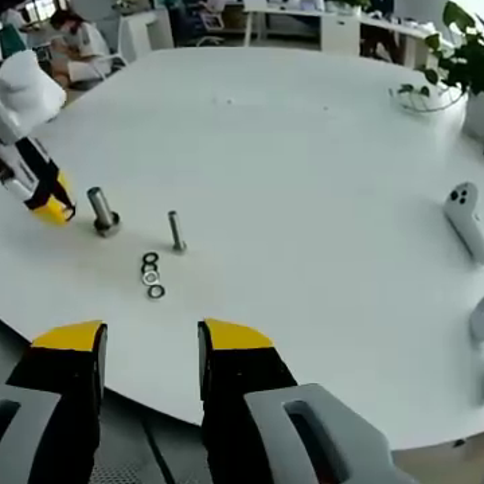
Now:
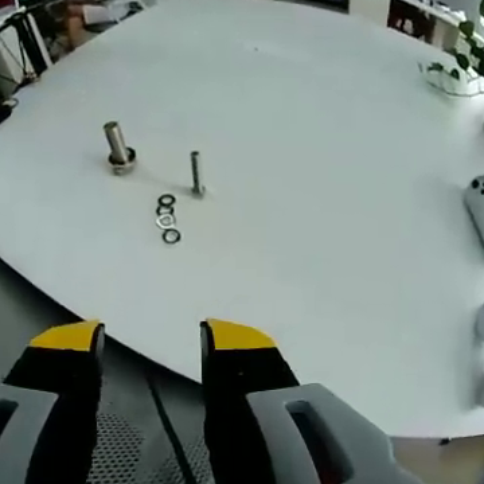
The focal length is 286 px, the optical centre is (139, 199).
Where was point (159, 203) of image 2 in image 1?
[143, 262]
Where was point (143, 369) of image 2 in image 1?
[137, 415]
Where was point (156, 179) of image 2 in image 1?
[140, 239]
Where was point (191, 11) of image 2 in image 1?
[168, 66]
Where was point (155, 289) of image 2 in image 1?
[144, 342]
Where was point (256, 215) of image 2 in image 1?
[236, 265]
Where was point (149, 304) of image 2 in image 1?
[139, 356]
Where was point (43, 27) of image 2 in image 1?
hidden
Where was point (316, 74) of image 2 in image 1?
[289, 118]
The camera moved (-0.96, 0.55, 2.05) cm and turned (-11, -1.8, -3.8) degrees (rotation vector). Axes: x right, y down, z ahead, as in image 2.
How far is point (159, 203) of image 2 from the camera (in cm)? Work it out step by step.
Same point in image 1: (143, 262)
Lens distortion: small
Without the rotation = (143, 262) rotated by (11, 1.8, 3.8) degrees = (150, 207)
Shift in x = 150 - 159 = -9 px, too small to triangulate
Estimated depth ~ 31.5 cm
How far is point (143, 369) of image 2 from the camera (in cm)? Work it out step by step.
Same point in image 1: (137, 415)
Lens distortion: too large to triangulate
Estimated depth ~ 21.0 cm
